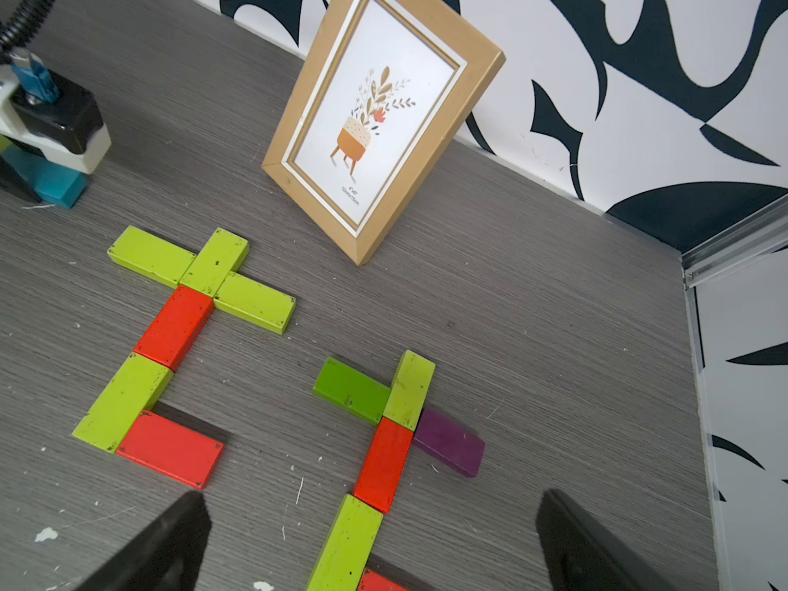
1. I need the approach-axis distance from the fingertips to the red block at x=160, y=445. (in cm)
Approximately 10.7 centimetres
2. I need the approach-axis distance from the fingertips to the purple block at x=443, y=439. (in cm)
Approximately 14.5 centimetres
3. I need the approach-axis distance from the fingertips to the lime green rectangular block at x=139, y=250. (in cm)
Approximately 21.2 centimetres
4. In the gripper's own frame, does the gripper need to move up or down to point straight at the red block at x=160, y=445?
Down
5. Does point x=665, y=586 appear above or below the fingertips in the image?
Below
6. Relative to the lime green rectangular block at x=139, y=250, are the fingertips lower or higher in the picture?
Lower
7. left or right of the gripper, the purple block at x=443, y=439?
Right
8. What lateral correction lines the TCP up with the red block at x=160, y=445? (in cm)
Left by 15.0 centimetres
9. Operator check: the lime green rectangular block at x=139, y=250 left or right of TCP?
Left
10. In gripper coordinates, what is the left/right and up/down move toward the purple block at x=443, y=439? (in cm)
Right by 5.0 centimetres, down by 12.5 centimetres
